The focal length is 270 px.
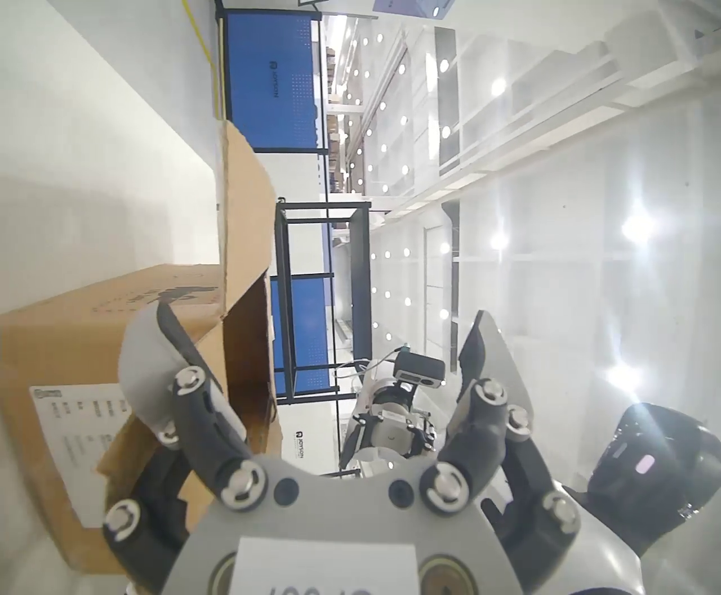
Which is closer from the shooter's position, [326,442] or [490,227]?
[326,442]

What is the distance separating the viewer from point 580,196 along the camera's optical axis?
3.901 m

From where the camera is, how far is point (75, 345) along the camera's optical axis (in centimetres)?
12.7

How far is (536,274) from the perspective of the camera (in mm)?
4519

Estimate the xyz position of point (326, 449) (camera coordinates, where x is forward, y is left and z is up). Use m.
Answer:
(3.413, 0.232, -1.883)

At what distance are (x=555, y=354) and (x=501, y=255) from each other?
1.958 meters

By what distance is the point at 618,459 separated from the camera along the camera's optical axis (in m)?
0.454

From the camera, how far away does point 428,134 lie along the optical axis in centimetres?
559.6

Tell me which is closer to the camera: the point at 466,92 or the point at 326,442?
the point at 326,442

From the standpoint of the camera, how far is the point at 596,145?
3653mm

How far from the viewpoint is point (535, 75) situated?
12.071ft

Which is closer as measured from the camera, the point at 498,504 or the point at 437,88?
the point at 498,504

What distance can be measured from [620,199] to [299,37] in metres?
4.596

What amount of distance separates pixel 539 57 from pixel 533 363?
4.676 metres

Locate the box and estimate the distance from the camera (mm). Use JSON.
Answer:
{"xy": [79, 349], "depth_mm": 127}

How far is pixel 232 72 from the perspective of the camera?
2632 mm

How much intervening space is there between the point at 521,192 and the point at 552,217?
73.2 centimetres

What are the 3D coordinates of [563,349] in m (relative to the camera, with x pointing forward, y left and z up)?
(4.202, -3.529, -0.759)
